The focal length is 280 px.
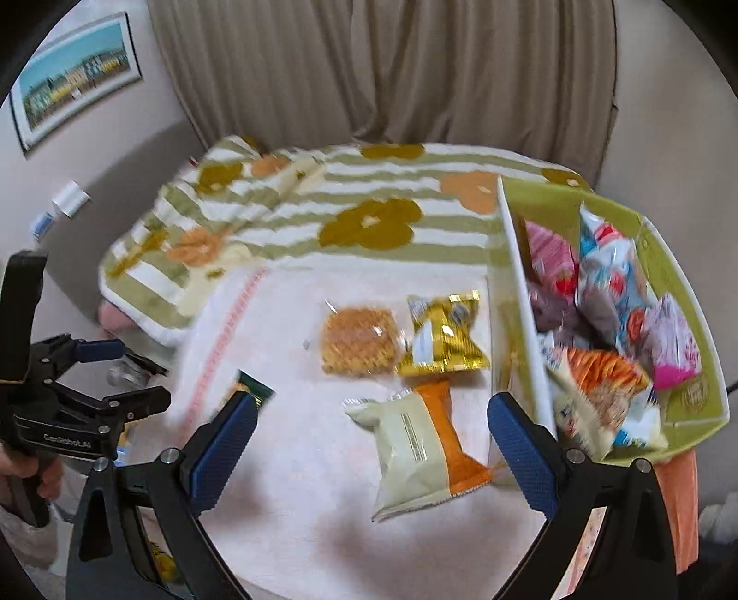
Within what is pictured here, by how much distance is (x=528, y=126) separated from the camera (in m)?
0.971

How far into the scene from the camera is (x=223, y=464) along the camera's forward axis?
0.075 meters

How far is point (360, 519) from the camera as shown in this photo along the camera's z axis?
0.705ft

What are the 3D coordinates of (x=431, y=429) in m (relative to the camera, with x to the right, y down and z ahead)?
(0.049, 0.091, 0.211)

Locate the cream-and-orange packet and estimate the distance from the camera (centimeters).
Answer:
[420,453], 19.9 centimeters

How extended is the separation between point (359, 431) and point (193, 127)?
1.775 metres

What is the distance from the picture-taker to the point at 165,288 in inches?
26.28

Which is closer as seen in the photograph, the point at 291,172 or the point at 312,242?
the point at 312,242

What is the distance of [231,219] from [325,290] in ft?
2.251

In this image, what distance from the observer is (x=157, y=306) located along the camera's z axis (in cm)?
63.9

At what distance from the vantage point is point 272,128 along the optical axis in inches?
48.21

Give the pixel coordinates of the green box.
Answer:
(683,296)

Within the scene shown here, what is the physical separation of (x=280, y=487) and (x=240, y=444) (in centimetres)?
19.8

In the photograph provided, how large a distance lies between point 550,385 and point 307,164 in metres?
1.144

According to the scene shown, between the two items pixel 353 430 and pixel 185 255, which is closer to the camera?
pixel 353 430

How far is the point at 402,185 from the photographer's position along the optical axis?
88.3 centimetres

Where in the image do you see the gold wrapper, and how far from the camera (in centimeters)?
[443, 337], 26.4 centimeters

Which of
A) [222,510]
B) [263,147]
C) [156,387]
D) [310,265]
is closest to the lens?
[156,387]

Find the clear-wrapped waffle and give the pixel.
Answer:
(360, 342)

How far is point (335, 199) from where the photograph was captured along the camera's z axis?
2.894 feet

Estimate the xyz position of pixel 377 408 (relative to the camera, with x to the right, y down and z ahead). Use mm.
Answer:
(6, 80, 238)
